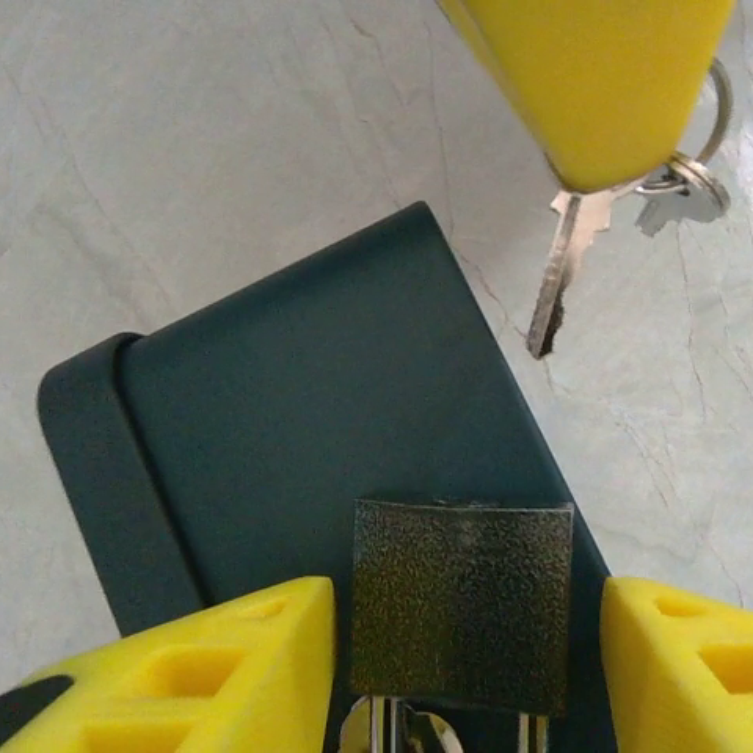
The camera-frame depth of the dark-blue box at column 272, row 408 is 10.8 cm.
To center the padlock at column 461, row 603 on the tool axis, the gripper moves 0.1 cm left and 0.6 cm up.
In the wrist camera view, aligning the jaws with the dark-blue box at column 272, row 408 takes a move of 3.4 cm left and 2.0 cm up.
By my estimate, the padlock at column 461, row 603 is 8.6 cm from the camera.
